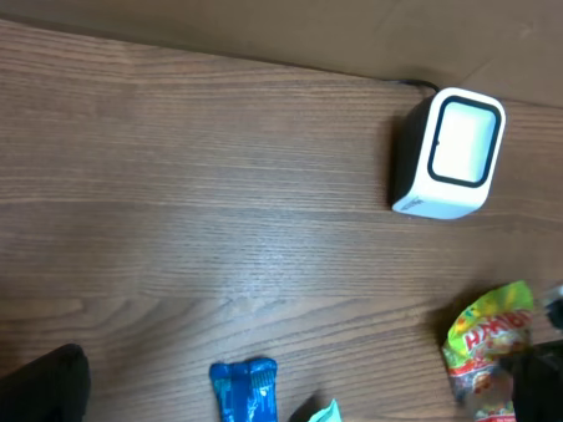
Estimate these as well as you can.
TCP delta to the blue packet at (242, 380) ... Left by 0.049 metres; down by 0.216 metres; forward by 0.197 metres.
